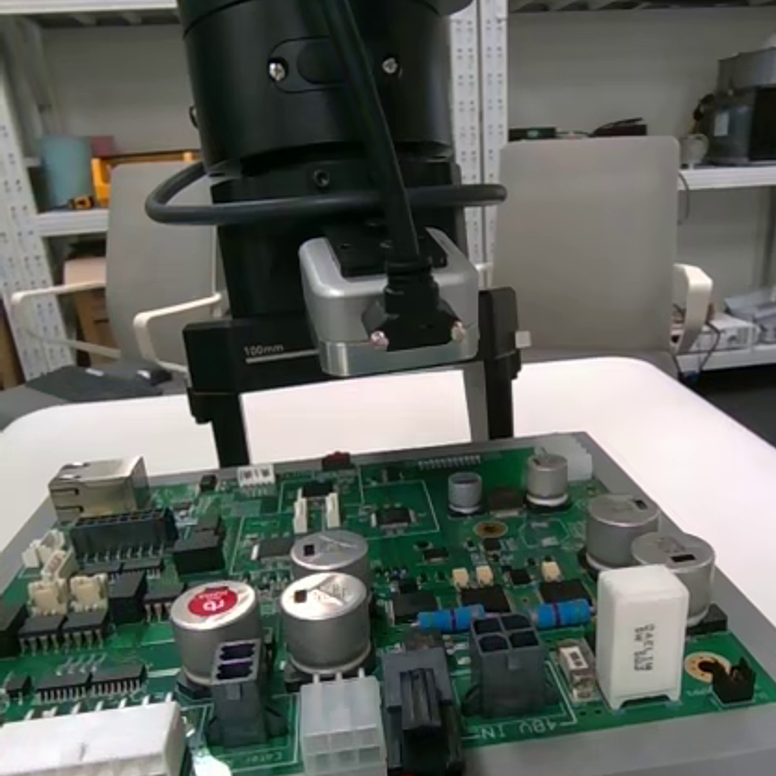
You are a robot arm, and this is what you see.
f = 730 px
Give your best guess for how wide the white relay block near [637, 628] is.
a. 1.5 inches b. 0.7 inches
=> b
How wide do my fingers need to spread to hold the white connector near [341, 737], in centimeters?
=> 1.4 centimeters.
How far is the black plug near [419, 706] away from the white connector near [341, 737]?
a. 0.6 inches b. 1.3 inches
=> a
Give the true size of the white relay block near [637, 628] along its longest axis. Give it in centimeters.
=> 2.5 centimeters.
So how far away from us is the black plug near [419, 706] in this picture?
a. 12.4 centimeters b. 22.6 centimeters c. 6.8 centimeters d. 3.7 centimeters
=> a
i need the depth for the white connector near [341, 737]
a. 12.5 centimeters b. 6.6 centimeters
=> a
